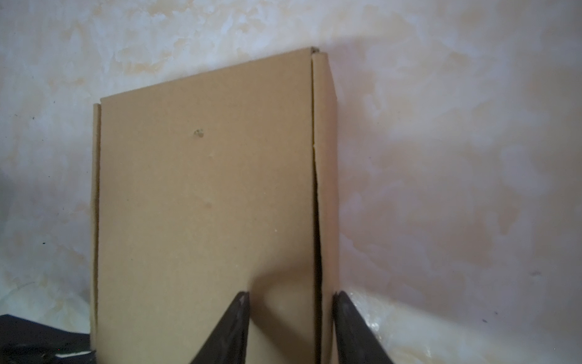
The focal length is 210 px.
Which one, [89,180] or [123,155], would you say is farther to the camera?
[89,180]

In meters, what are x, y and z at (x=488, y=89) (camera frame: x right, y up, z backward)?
(0.104, 0.046, -0.111)

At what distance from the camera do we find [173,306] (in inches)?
4.30

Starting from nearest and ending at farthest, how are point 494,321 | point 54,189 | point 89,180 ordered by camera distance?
1. point 494,321
2. point 89,180
3. point 54,189

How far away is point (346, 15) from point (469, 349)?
0.195m

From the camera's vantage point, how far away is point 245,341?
0.084 meters

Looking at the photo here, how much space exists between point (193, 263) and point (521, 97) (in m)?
0.184

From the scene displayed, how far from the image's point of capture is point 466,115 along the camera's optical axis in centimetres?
11.4

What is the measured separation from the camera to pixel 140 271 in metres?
0.118

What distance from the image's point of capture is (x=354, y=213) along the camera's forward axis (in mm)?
132

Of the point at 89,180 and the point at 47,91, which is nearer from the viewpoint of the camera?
the point at 89,180

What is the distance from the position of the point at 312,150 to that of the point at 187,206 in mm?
71

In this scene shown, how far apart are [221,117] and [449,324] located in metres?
0.159

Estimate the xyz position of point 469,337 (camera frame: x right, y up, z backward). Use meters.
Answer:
(0.095, -0.077, -0.111)

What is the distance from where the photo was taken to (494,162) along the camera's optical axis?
11.0 cm

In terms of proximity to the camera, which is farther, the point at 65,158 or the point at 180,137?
the point at 65,158

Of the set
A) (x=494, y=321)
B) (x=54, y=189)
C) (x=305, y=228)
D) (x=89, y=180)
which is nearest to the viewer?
(x=305, y=228)

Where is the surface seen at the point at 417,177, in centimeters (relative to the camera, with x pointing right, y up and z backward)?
(7.3, 0.3, -12.1)

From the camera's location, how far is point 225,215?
0.100m

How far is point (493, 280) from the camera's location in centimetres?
10.8

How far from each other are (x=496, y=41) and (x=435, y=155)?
0.203ft

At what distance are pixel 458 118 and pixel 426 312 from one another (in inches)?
4.05

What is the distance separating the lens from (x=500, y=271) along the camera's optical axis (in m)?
0.107
